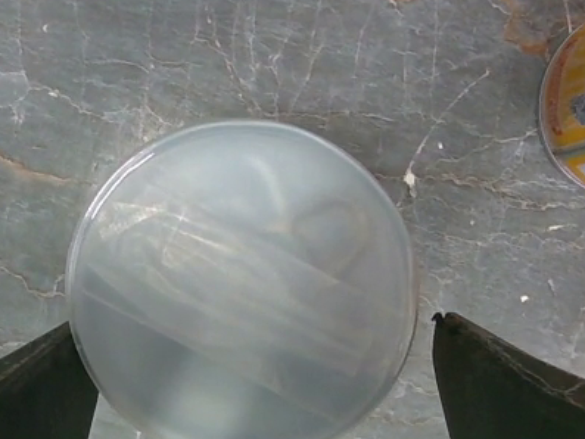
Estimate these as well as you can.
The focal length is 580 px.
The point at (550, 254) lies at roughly 20.7 cm from the camera.
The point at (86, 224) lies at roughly 12.0 cm from the camera.
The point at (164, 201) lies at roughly 11.8 cm from the camera.
